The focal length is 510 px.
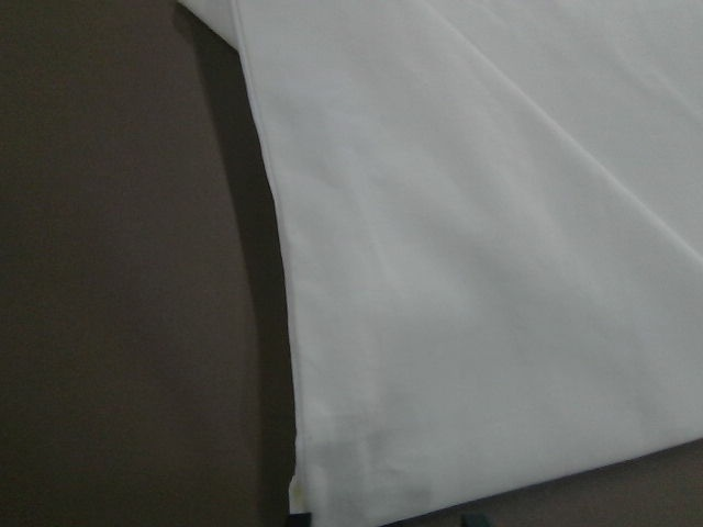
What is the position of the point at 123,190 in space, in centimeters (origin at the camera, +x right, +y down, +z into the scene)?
(-7.8, -2.6, 17.4)

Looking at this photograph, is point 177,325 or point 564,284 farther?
point 564,284

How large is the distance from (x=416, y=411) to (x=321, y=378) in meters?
0.035

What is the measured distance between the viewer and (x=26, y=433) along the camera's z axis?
150 millimetres

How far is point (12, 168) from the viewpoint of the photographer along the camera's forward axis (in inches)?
6.58

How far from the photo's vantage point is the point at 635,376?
0.201 metres

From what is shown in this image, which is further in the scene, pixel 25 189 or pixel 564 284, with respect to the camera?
pixel 564 284

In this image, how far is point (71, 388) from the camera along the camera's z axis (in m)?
0.156

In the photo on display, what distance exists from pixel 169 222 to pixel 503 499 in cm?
15.0

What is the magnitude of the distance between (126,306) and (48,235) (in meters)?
0.034

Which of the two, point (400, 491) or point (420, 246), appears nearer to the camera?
point (400, 491)

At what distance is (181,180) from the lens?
0.179 metres

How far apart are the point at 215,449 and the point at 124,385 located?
35 millimetres

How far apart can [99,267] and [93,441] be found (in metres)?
0.054

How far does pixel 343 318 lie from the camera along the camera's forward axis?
0.179m

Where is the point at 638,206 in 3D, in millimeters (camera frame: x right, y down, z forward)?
(125, -26, 222)

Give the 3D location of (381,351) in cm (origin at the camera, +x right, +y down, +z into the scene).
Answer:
(1.0, 3.0, 17.9)

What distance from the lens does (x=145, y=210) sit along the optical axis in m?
0.174

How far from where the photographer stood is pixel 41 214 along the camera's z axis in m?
0.166

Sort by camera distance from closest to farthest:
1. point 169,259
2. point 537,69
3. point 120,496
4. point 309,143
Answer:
point 120,496, point 169,259, point 309,143, point 537,69

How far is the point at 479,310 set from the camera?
0.634ft

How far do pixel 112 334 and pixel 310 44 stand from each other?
0.132 metres

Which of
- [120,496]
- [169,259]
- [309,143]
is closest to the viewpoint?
[120,496]
